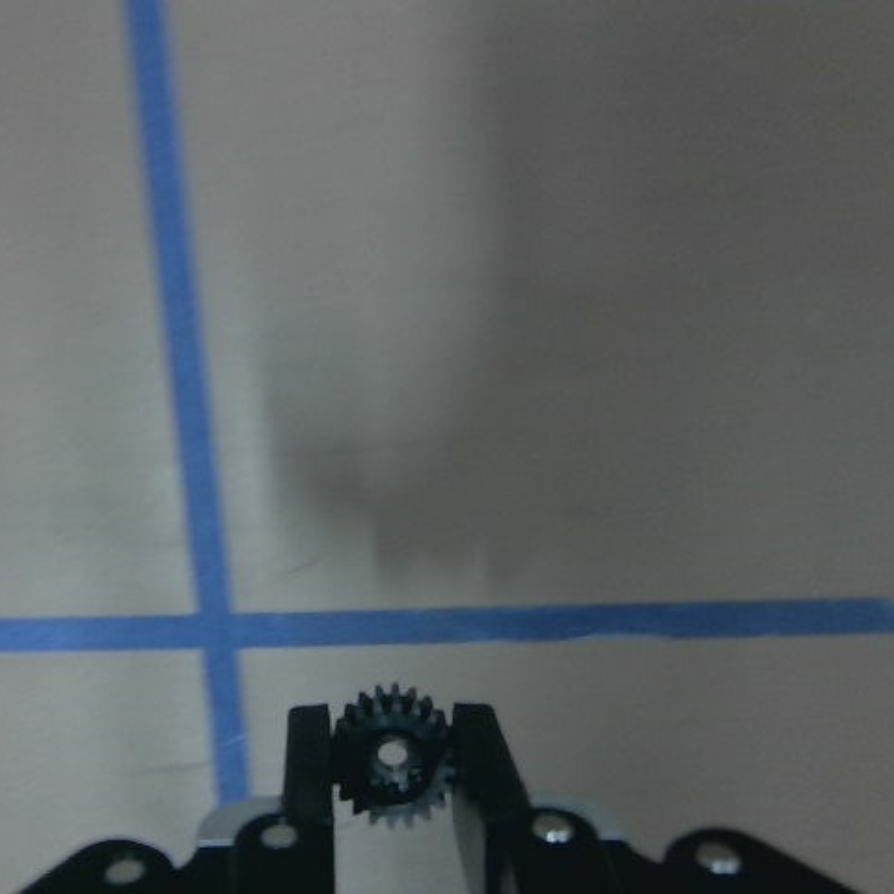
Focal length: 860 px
**Question:** How broad is the bearing gear?
**Answer:** About 19 millimeters.

**Question:** Depth of the bearing gear from the viewer?
**Answer:** About 146 millimeters.

